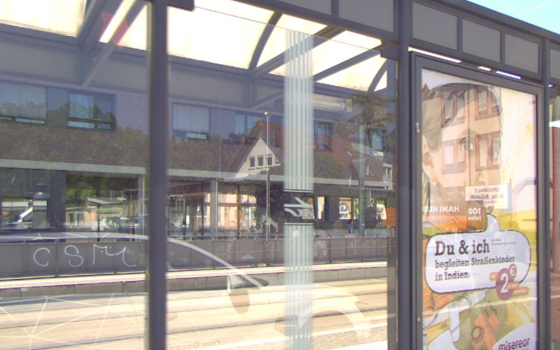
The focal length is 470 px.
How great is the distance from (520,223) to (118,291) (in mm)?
8761

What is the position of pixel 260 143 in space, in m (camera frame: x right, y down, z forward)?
(-1.08, -1.61, 26.09)

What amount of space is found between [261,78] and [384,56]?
6.26ft

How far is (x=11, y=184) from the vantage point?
64.9 feet

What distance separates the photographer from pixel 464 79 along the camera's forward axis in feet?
9.81

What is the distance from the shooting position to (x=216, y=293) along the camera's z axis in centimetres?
1003

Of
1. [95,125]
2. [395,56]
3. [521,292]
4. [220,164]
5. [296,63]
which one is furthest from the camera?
[220,164]

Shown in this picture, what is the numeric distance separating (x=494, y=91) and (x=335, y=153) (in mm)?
25514

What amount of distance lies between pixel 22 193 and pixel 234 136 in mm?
10552

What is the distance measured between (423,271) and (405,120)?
0.83m

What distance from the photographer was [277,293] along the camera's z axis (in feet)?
33.3

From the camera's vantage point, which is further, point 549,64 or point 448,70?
point 549,64

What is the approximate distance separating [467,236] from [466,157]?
0.46m

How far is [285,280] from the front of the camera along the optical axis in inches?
479

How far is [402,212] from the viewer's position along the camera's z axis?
2610 mm

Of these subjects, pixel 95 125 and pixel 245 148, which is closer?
pixel 95 125

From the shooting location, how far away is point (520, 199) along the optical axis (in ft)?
10.7

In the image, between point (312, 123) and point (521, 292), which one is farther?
point (521, 292)

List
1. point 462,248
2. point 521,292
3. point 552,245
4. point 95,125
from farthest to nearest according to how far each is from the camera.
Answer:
point 95,125 > point 552,245 > point 521,292 > point 462,248

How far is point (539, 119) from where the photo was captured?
11.1 ft

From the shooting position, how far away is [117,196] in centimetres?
2391

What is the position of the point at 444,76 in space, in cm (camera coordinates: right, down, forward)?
(97, -56, 289)

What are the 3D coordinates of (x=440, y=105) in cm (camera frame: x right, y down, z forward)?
(94, -38, 285)
